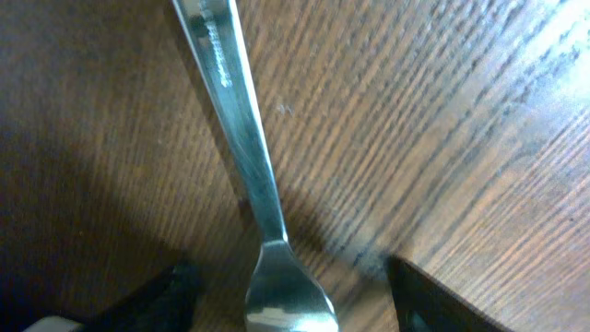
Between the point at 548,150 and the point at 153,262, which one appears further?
the point at 153,262

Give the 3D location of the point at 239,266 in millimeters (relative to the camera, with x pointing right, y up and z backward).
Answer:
(-18, -34, -99)

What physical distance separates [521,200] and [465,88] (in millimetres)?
38

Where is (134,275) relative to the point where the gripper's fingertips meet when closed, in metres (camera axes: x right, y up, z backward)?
(-0.056, -0.004, -0.010)

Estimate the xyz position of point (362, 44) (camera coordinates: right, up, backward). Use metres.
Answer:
(0.016, 0.027, -0.068)

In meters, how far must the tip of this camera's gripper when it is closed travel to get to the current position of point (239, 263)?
0.018

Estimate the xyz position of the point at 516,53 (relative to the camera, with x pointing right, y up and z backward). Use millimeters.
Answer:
(50, 25, -66)

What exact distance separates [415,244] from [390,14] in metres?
0.065

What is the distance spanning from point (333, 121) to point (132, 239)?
0.248ft

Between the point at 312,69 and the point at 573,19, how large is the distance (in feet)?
0.183

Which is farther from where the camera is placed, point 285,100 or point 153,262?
point 153,262

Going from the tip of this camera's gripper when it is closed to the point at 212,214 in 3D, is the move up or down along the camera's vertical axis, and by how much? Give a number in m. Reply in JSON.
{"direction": "up", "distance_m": 0.020}

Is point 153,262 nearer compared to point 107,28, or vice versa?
point 107,28

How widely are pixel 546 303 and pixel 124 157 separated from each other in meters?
0.140

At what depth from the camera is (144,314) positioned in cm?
6.3

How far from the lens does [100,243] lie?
9.9 centimetres

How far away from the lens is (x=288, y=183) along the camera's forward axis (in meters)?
0.085

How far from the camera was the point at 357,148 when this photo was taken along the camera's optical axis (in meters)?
0.079

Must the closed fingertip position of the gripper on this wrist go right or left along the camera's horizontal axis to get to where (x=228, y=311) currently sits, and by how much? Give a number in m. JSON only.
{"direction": "left", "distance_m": 0.023}

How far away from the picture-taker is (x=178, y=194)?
3.50 inches

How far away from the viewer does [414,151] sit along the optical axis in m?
0.078

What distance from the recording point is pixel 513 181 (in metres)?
0.080

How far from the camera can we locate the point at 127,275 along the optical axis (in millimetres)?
105

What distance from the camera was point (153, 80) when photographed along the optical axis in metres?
0.075

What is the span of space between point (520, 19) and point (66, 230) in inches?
5.45
